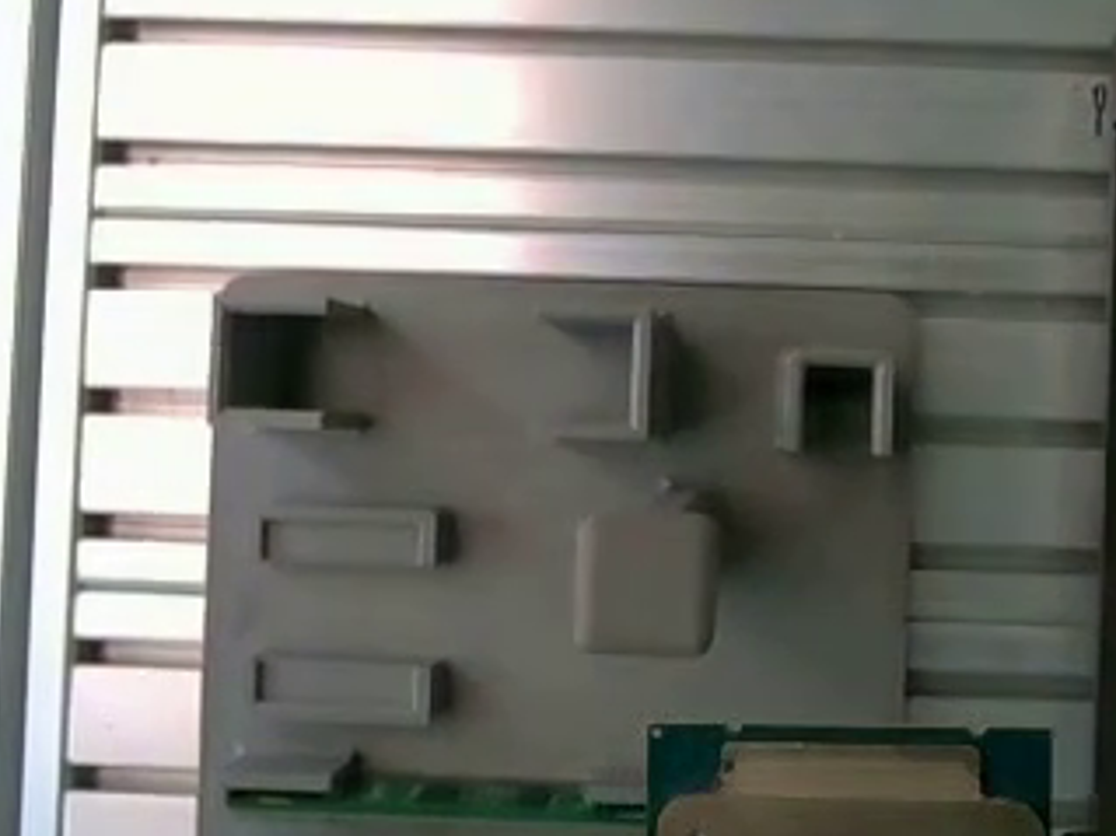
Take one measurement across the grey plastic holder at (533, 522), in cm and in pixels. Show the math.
True span ≈ 21.6 cm
Edge pixels: (210, 605), (902, 627)
Span in pixels = √((902 - 210)² + (627 - 605)²) = 692 px
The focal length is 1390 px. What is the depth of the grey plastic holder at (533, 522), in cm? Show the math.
Depth = focal length × true span / span in pixels = 1390 × 21.6 / 692 = 43.4 cm
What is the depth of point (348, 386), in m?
0.434
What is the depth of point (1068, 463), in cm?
43.8
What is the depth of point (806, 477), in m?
0.432
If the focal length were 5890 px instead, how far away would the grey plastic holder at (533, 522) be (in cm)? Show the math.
Depth = focal length × true span / span in pixels = 5890 × 21.6 / 692 = 183.8 cm
